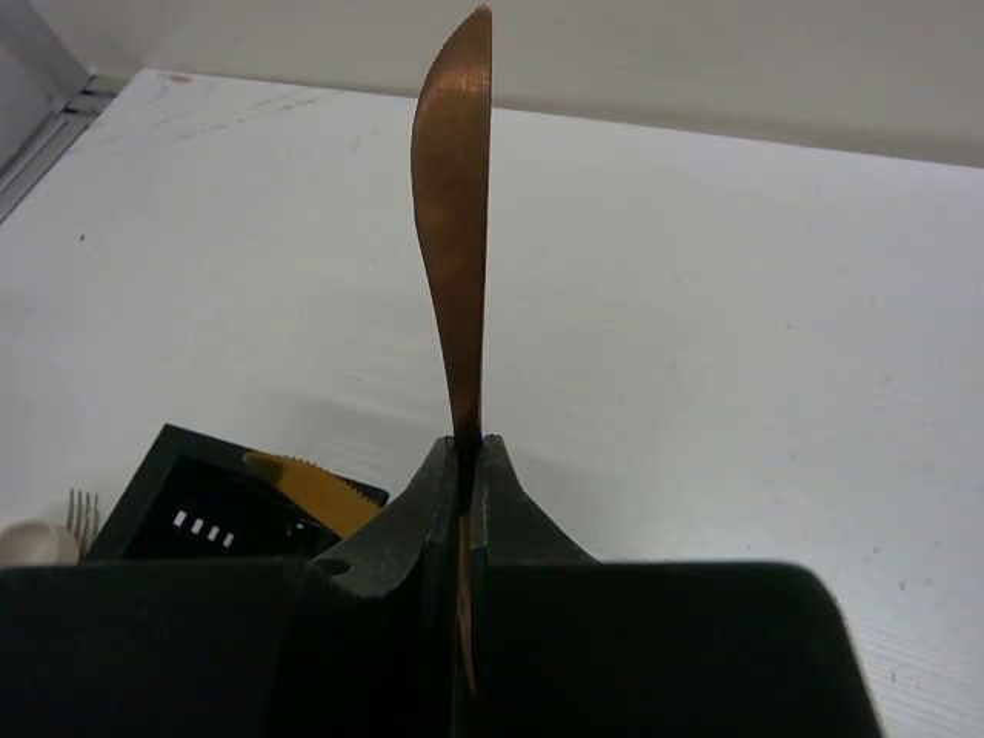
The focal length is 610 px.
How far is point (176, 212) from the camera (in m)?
0.509
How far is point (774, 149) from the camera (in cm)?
44.7
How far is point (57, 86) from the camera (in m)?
0.672
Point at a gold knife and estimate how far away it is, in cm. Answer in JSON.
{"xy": [452, 122], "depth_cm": 11.1}
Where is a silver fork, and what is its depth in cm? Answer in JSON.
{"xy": [83, 506], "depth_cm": 38.6}
